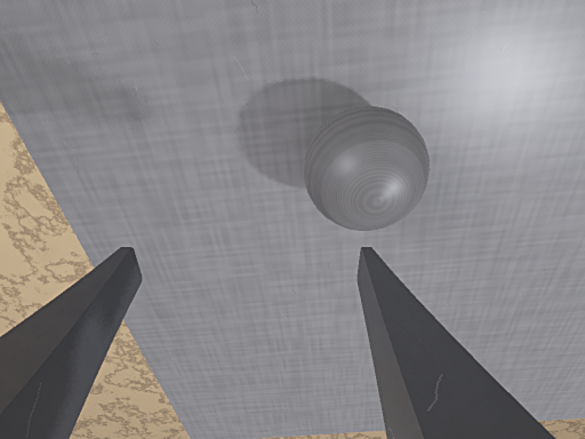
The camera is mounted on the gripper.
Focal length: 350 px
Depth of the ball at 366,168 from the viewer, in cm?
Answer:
About 15.9 cm.
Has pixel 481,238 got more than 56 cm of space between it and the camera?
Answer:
no
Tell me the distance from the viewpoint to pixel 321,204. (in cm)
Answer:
About 17.9 cm from the camera.
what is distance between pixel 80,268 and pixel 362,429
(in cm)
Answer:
I get 138.2 cm.
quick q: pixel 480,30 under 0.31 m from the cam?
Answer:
yes
